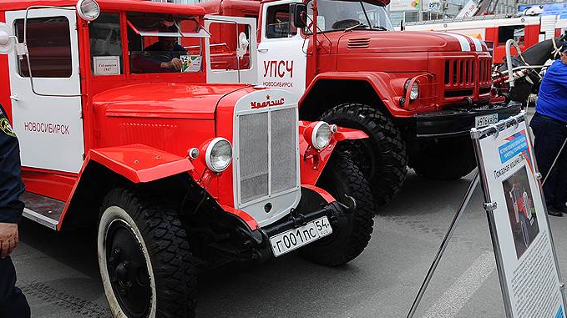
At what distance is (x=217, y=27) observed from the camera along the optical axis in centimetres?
693

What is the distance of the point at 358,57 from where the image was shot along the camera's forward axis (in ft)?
20.0

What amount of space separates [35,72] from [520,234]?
12.1ft

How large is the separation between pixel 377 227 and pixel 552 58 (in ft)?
32.0

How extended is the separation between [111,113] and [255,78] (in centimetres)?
242

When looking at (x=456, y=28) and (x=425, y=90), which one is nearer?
(x=425, y=90)

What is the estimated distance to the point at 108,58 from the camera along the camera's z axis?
4087 millimetres

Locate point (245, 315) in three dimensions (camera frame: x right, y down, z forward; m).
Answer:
(-0.27, 1.09, 3.65)

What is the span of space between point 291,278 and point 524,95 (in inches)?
412

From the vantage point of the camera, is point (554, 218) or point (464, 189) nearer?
point (554, 218)

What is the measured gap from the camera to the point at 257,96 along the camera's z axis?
3469mm

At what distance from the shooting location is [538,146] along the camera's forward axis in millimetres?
5673

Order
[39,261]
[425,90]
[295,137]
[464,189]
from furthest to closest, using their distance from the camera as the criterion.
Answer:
[464,189], [425,90], [39,261], [295,137]

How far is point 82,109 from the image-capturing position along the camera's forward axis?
3.99 metres

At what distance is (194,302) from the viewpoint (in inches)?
119

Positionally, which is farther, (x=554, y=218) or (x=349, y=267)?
(x=554, y=218)

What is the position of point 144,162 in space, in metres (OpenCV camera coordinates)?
(-0.85, 0.02, 3.13)

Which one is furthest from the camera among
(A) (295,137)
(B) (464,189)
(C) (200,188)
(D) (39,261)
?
(B) (464,189)

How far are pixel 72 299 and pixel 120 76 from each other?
1782 mm

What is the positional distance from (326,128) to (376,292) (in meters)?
1.30

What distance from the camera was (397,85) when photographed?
18.5 ft

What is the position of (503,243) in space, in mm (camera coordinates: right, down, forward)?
(1029, 395, 2516)

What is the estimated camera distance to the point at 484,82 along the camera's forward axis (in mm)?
6573
